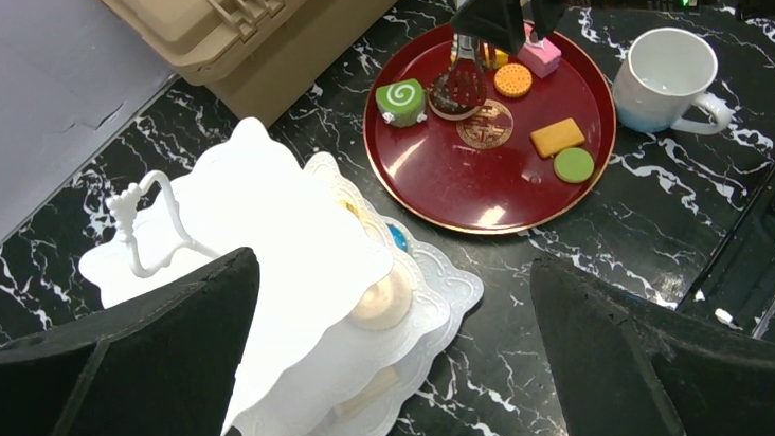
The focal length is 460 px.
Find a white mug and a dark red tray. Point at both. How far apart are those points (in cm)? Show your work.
White mug: at (668, 69), depth ≈ 51.4 cm
Dark red tray: at (463, 170), depth ≈ 55.9 cm
Gap in the image plane ≈ 25.4 cm
Depth gap = 55.9 - 51.4 = 4.5 cm
Straight-line distance = √(gap in the image plane² + depth gap²) = √(25.4² + 4.5²) = 25.8 cm
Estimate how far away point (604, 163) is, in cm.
51.6
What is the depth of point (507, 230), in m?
0.51
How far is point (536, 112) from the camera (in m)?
0.57
